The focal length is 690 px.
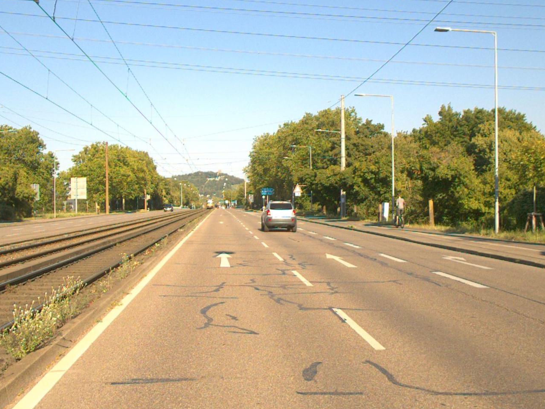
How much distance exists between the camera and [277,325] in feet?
28.4

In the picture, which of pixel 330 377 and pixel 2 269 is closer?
pixel 330 377

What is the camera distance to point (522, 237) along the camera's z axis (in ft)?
87.5

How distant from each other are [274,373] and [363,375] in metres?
0.80

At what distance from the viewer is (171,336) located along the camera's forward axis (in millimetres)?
7850

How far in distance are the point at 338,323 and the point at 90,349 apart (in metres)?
3.28

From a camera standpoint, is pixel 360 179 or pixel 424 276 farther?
pixel 360 179

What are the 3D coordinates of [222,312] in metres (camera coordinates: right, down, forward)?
(-0.71, 1.44, 9.65)

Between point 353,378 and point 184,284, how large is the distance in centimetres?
702

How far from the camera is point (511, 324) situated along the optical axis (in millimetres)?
9050

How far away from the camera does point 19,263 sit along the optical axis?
1888 centimetres

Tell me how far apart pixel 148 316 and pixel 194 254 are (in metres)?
11.3

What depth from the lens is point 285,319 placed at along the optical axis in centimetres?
915

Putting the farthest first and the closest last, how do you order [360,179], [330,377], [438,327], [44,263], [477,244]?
[360,179], [477,244], [44,263], [438,327], [330,377]

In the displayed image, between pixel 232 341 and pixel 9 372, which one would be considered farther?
pixel 232 341

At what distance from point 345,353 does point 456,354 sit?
3.78 ft

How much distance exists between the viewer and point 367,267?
54.9 feet

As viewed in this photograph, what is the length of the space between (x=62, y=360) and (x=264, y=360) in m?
1.95

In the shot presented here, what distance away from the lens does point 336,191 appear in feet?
233

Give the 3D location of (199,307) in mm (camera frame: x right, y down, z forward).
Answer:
(-1066, 1440, 10116)

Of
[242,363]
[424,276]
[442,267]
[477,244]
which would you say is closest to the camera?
[242,363]

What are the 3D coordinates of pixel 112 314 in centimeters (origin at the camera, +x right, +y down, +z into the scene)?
(-219, 143, 937)

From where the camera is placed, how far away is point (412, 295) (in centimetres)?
1189
